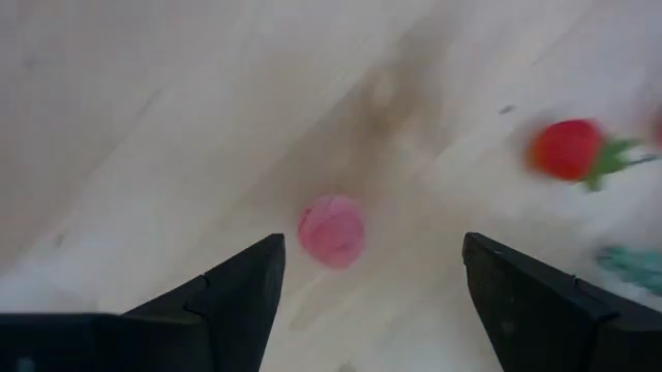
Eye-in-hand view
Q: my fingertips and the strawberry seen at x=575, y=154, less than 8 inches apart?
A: yep
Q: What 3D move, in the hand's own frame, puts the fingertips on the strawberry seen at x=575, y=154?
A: right 3.6 inches, up 0.9 inches, forward 1.5 inches
